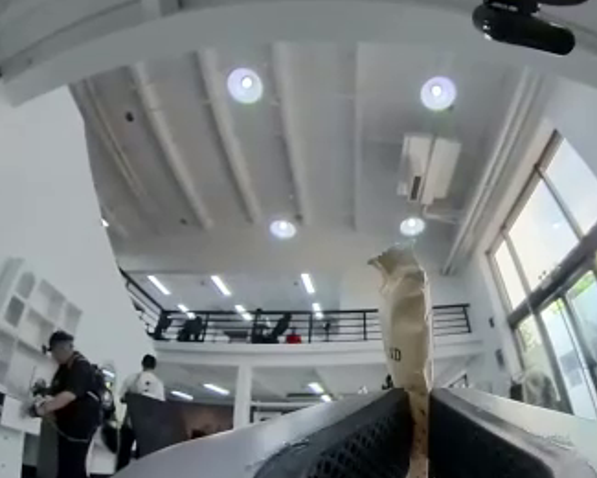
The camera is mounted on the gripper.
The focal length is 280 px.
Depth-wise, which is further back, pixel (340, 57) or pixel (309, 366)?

pixel (309, 366)

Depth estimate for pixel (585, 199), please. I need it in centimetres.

224

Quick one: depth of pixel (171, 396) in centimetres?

651

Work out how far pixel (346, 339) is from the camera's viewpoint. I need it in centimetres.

548

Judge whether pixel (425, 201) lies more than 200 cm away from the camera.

yes

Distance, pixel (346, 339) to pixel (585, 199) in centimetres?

494

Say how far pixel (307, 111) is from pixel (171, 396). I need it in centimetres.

701

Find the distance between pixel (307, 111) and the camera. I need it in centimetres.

483

